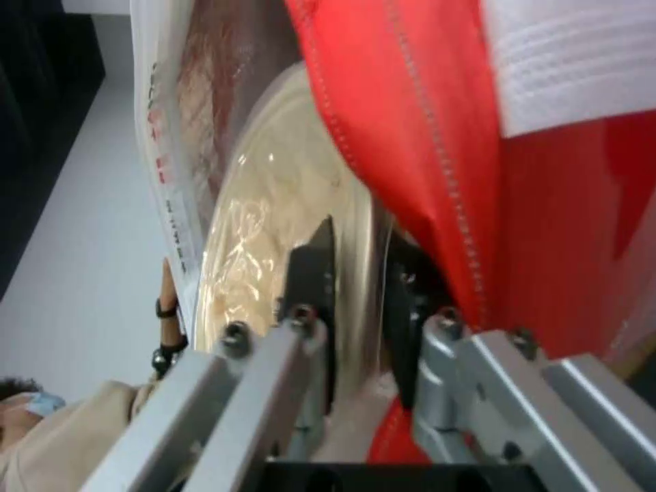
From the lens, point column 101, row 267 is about 3.39m away.
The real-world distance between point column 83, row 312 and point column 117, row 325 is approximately 0.35m.
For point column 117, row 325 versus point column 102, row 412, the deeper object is point column 117, row 325.
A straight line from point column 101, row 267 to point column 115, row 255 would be 0.16m long.
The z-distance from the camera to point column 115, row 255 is 3.48m.
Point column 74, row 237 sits 3.53m from the camera.
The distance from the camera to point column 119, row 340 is 3.02m.
